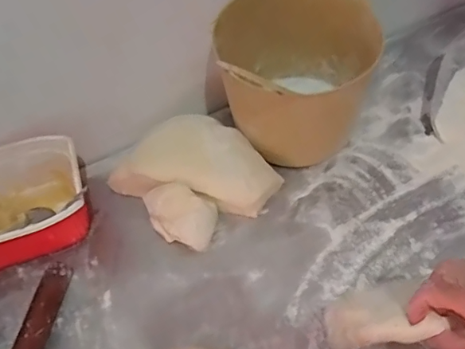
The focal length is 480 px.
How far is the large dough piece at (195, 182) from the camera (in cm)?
59.9
